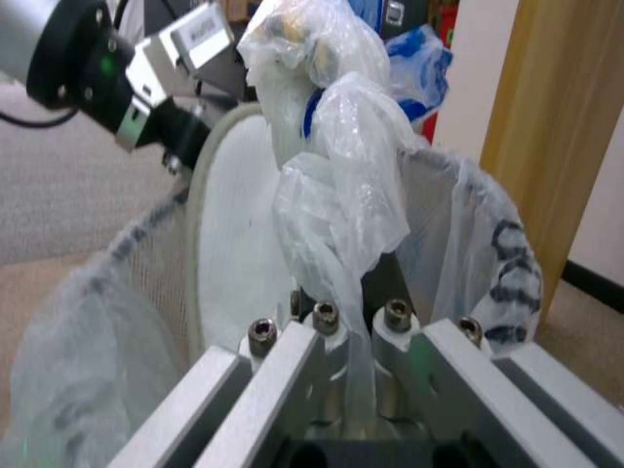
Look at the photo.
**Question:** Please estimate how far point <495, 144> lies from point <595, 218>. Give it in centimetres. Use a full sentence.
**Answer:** Going straight from point <495, 144> to point <595, 218> covers 68.7 cm.

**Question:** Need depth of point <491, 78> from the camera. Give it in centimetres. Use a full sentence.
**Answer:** Point <491, 78> has a depth from the camera of 101.4 cm.

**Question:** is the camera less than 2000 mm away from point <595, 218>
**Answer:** Yep

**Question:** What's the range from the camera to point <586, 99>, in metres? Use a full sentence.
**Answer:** Relative to the camera, point <586, 99> sits at a depth of 0.478 m.

